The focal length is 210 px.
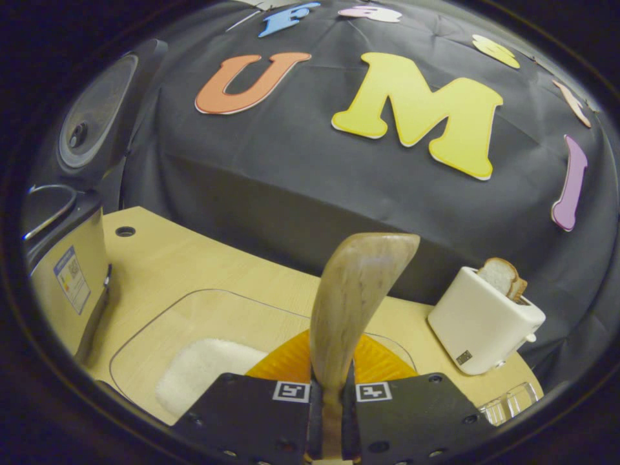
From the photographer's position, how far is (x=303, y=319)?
0.302m

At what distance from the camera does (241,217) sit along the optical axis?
499 mm

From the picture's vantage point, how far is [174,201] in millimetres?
564

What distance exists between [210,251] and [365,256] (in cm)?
44.1

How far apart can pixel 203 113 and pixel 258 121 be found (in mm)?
215

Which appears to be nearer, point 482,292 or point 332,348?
point 332,348

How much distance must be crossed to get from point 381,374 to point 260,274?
359mm

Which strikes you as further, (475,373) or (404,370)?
(475,373)

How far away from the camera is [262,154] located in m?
0.443

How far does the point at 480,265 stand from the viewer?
35.1cm

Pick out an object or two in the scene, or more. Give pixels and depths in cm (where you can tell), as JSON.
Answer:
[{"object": "white toaster", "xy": [485, 323], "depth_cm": 21.3}, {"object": "cooker", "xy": [62, 271]}, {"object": "wooden spoon", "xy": [356, 290], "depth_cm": 7.2}, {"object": "clear tray", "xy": [140, 332]}, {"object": "rice", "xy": [205, 374]}]

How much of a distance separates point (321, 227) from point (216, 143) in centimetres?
37.0

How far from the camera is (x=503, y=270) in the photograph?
0.814ft

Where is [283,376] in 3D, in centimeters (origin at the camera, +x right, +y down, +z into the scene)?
(-1.4, 7.3, 7.5)

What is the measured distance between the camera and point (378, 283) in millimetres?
73

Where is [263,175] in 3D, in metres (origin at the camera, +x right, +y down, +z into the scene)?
(-0.102, -0.145, 0.449)

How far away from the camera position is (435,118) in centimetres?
32.2

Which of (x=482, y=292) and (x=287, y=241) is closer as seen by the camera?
(x=482, y=292)
